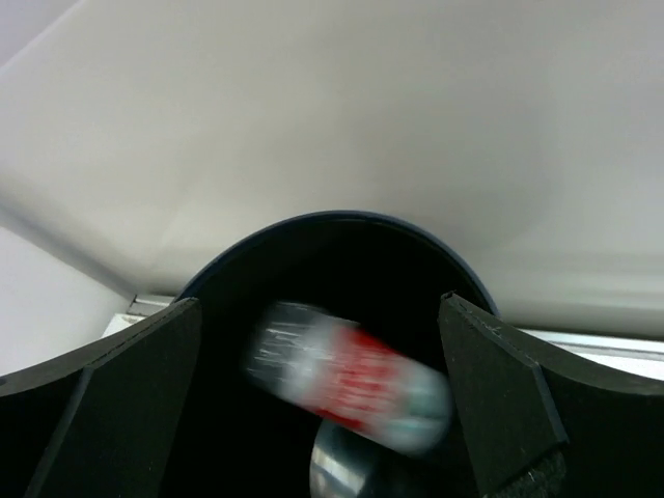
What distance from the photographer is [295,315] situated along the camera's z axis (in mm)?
316

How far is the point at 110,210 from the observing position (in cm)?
53.1

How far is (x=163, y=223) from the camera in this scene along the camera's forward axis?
1.686ft

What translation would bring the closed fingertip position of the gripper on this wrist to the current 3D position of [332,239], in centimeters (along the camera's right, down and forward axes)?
(0.4, -2.8, 12.4)

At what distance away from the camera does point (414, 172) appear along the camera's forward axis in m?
0.31

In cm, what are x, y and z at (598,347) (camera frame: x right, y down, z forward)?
(26.1, 9.4, 40.0)

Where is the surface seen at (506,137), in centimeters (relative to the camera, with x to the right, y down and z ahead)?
(11.0, -7.3, 26.0)

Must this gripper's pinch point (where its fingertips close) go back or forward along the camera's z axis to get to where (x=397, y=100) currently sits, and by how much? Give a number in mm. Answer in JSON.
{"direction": "forward", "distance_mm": 113}

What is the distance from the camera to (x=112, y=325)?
0.72 meters

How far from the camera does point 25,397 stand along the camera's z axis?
0.218ft

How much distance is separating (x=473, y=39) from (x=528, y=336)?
178mm

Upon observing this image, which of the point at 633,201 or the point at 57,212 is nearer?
the point at 633,201

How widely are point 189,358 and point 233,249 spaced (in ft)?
0.47

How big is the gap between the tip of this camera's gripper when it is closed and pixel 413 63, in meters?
0.17

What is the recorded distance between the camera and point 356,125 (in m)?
0.29

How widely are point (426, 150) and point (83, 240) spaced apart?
1.955 feet

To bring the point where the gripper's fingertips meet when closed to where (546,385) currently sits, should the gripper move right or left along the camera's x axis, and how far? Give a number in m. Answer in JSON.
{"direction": "right", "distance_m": 0.044}

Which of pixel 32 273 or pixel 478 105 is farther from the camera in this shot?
pixel 32 273

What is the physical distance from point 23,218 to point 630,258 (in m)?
0.79

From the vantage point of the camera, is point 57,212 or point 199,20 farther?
point 57,212

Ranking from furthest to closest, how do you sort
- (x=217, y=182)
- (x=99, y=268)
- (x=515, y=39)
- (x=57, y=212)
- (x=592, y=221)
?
1. (x=99, y=268)
2. (x=57, y=212)
3. (x=217, y=182)
4. (x=592, y=221)
5. (x=515, y=39)

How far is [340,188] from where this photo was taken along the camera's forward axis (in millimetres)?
353

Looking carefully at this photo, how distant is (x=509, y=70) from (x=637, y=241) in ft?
0.57

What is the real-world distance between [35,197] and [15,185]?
0.091 ft

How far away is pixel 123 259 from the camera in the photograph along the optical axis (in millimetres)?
668

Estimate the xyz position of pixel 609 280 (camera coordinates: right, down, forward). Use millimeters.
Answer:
(235, 24, 345)

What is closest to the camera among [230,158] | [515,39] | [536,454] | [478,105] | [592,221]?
[536,454]
